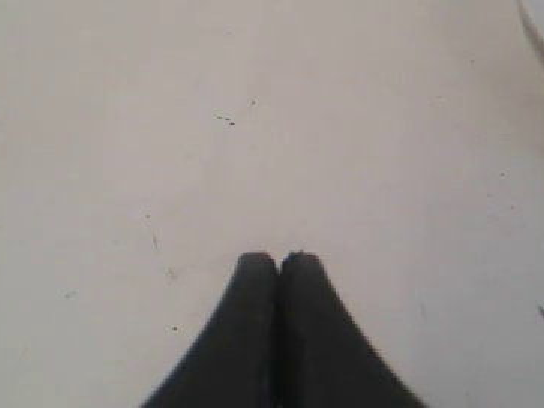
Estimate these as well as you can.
Looking at pixel <227, 5> and pixel <498, 341>, the camera sits closer to pixel <498, 341>.
Measured from the camera, pixel <361, 98> is 32.2 centimeters away.
Subtracting the depth of pixel <212, 387> from that of pixel <534, 81> gives 25.0 centimeters.
The segment joining pixel <361, 98> and pixel <337, 152> has a length of 3.4 centimeters.
